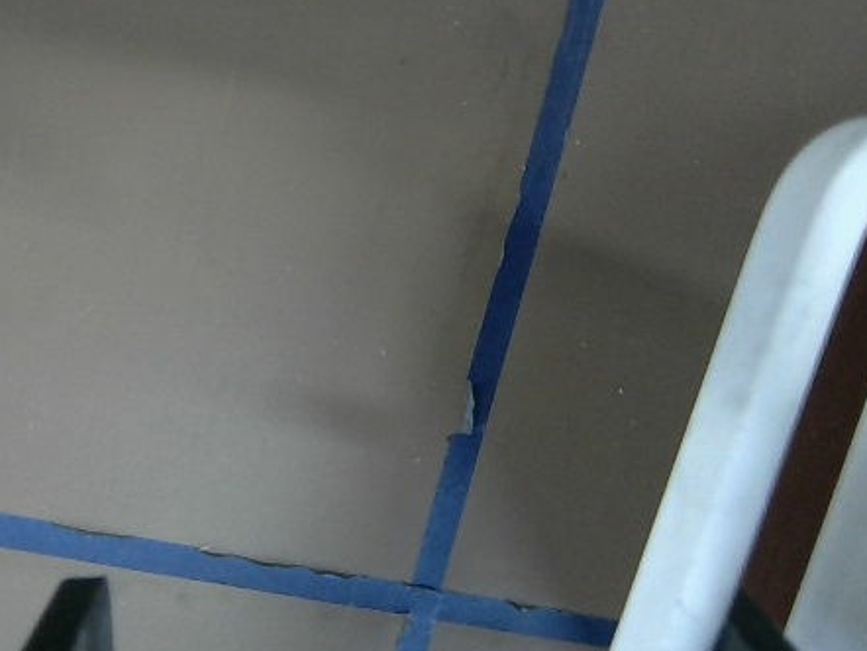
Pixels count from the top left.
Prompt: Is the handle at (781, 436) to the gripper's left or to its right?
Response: right

